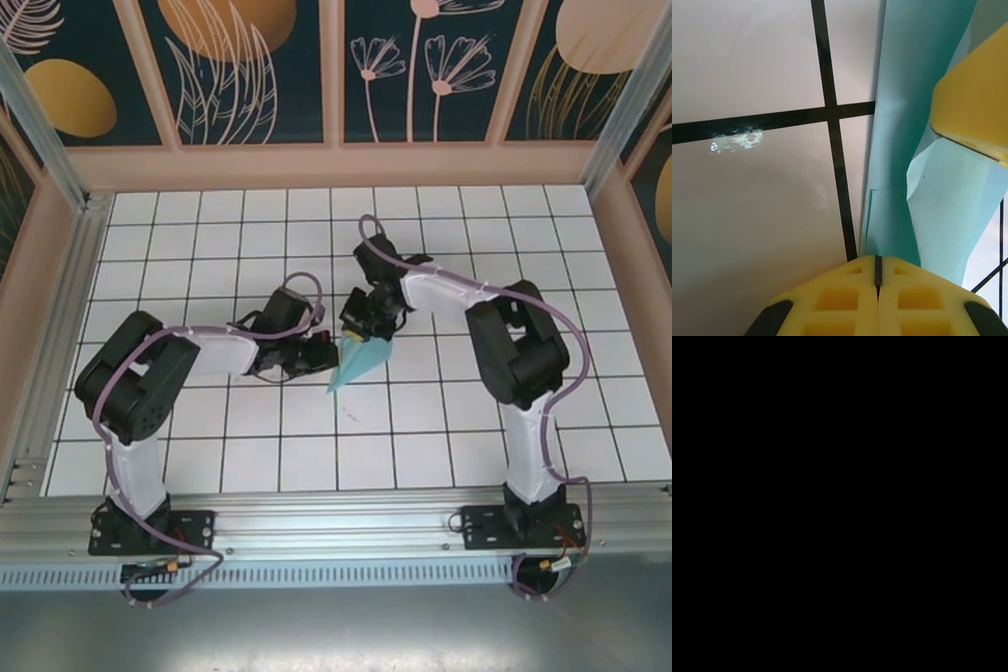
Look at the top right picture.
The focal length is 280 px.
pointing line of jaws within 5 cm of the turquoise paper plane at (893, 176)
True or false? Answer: true
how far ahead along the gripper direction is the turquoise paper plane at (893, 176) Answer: Around 1.7 cm to go.
